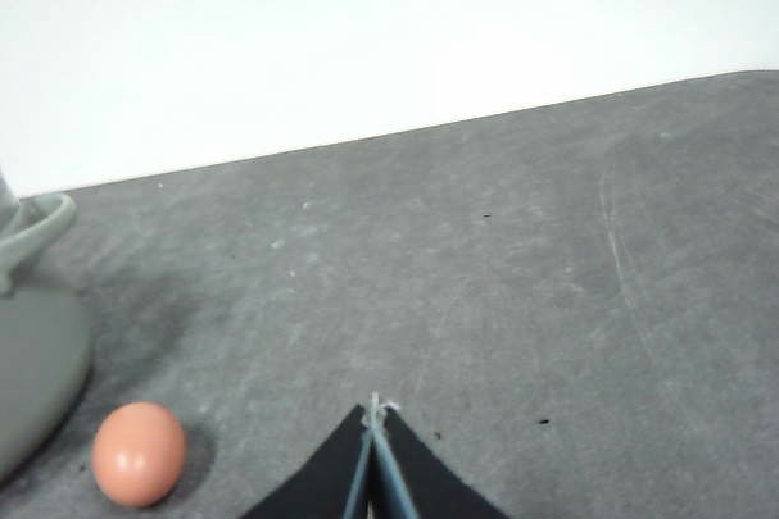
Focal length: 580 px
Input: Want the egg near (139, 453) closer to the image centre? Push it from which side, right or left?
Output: left
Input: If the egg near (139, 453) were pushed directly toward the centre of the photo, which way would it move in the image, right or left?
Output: right
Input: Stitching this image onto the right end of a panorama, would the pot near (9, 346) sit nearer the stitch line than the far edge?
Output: yes
